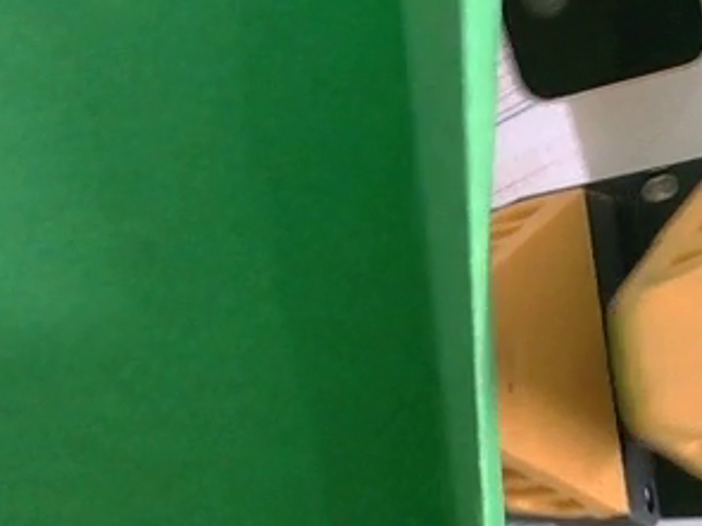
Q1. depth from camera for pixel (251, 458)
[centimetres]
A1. The depth is 13.9 cm.

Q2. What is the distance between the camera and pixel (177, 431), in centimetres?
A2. Pixel (177, 431) sits about 14.1 cm away.

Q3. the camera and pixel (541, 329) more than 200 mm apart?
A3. No.

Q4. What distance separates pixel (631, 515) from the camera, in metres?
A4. About 0.157 m from the camera.

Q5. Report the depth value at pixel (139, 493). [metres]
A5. The depth is 0.141 m.

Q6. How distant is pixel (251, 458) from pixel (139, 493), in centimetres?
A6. The distance is about 1.8 cm.

